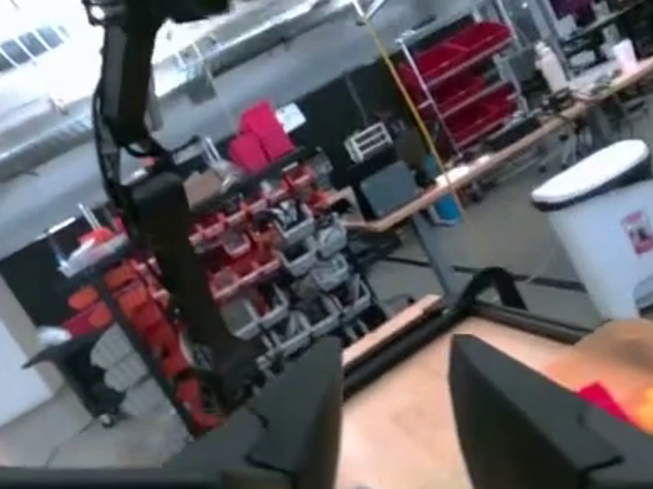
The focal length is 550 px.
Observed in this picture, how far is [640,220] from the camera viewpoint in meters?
2.042

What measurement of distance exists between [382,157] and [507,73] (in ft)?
9.274

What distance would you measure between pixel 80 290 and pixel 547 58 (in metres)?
2.706

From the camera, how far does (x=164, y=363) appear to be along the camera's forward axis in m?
2.829

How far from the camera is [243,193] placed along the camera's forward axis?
2.386 meters

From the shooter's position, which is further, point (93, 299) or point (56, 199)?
point (56, 199)

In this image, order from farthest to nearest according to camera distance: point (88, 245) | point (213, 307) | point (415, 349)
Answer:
point (88, 245) > point (415, 349) > point (213, 307)

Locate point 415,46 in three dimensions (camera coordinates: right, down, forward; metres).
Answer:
(0.769, -1.700, 4.719)

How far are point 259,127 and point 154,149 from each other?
179.9 cm

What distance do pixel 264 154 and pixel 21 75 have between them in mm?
2463

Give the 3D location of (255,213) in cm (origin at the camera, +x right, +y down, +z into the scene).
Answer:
(-30.5, -13.2, 236.7)

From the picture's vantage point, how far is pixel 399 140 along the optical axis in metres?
2.620

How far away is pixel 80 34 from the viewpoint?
3662 millimetres

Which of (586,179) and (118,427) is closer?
(586,179)

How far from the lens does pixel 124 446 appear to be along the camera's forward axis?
11.484 feet

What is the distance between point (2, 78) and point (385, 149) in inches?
108.38

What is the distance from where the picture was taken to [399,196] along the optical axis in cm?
249.8

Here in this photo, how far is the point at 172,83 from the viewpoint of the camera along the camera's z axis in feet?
14.751

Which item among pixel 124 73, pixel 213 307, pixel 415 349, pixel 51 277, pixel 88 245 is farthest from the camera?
pixel 51 277

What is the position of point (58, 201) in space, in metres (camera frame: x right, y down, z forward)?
(-2.285, -0.363, 4.696)

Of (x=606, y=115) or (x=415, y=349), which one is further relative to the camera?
(x=606, y=115)

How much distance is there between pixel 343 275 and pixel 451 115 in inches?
113.70

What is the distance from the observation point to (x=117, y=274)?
269.4 cm
